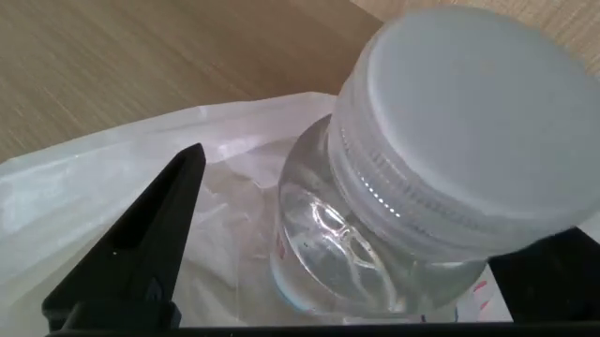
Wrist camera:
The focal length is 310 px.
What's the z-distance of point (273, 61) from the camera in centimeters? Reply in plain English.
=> It's 25.3 cm away.
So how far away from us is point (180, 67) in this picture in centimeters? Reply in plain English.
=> Close to 24.0 cm.
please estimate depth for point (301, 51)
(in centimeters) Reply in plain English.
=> Roughly 26.1 cm.
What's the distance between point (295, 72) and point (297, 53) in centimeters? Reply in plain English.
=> Approximately 2.1 cm.
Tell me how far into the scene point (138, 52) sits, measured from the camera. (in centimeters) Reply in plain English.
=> Roughly 24.3 cm from the viewpoint.
